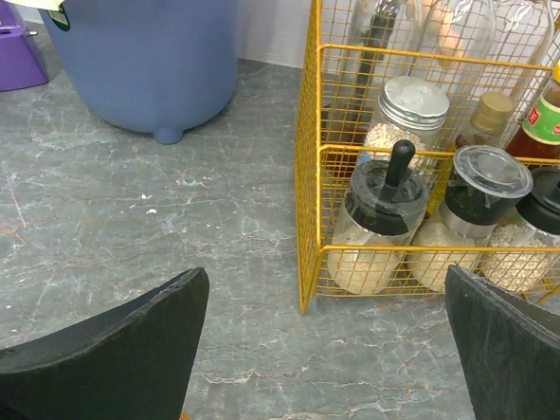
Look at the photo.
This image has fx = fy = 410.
Question: What distance is the black knobbed lid at (x=557, y=208) from the robot's fingertips (cm)? Digits only.
Answer: 26.6

Question: How far to the side of the end effector does the sauce bottle at (x=544, y=135) lie (cm)? Digits only. Count right as positive.
Answer: 19.3

Question: How much approach distance remains between the fingertips and the sauce bottle at (x=544, y=135) (cm)? Digits only.
Answer: 21.0

